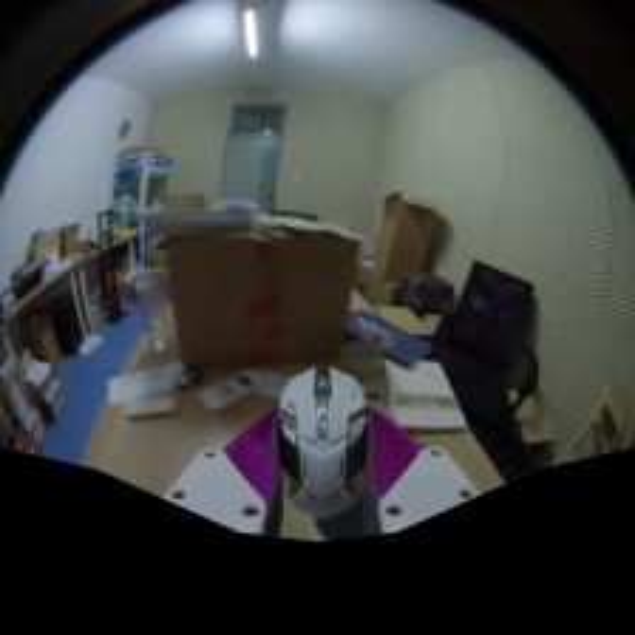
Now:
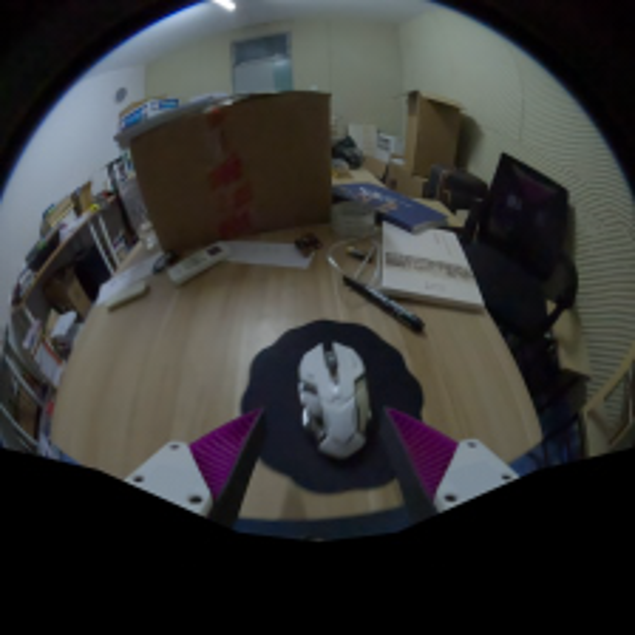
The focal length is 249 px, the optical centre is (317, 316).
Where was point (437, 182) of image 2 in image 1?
[408, 290]
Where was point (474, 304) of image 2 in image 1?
[460, 426]
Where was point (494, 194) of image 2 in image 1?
[464, 301]
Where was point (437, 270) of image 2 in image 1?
[433, 404]
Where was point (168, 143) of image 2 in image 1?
[210, 260]
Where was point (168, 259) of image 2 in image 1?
[192, 378]
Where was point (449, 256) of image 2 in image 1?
[438, 388]
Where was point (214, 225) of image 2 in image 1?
[240, 352]
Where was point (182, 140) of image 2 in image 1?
[225, 262]
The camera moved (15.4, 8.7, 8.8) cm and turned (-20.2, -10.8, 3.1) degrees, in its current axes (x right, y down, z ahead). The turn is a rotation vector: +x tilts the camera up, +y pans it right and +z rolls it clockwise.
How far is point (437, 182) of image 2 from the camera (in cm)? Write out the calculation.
Same point in image 1: (408, 290)
Lens distortion: too large to triangulate
Estimated depth ≈ 142.2 cm
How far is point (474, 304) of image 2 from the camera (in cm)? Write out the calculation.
Same point in image 1: (460, 426)
Lens distortion: too large to triangulate
Estimated depth ≈ 33.5 cm
